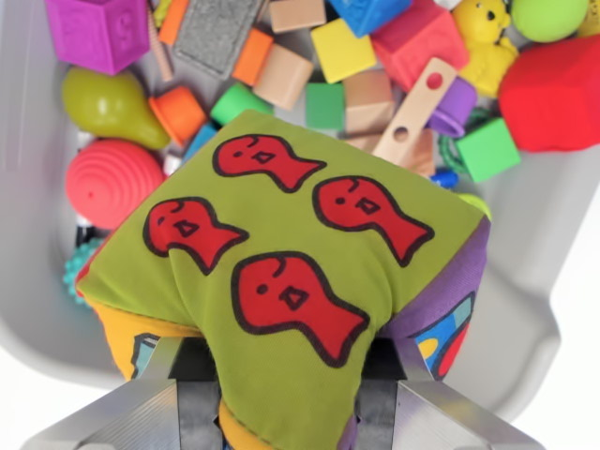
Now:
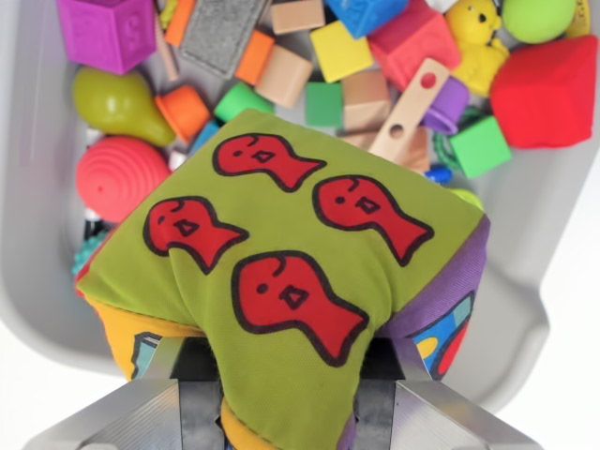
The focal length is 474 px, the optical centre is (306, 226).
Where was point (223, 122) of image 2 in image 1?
[220, 124]
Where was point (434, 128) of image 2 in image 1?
[440, 131]
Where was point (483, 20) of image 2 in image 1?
[491, 17]
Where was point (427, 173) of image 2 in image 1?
[432, 177]
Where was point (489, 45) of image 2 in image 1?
[498, 44]
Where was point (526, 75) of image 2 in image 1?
[537, 75]
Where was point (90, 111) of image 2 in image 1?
[81, 113]
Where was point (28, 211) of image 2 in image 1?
[16, 218]
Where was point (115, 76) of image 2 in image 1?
[107, 76]
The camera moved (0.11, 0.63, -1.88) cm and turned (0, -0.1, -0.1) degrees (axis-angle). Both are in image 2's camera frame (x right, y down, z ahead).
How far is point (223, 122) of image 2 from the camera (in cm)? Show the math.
Match in image 1: (220, 124)
Lens distortion: small
Without the rotation = (220, 124) rotated by (0, 0.1, 0.1) degrees = (221, 124)
Shift in x = 221 − 223 = -2 px, too small to triangulate
Depth by eye ≈ 46.5 cm
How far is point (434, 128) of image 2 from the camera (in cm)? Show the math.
Match in image 1: (440, 131)
Lens distortion: small
Without the rotation = (440, 131) rotated by (0, 0.1, 0.1) degrees = (441, 131)
Shift in x = 441 − 434 = 7 px, too small to triangulate
Depth by eye ≈ 46.6 cm
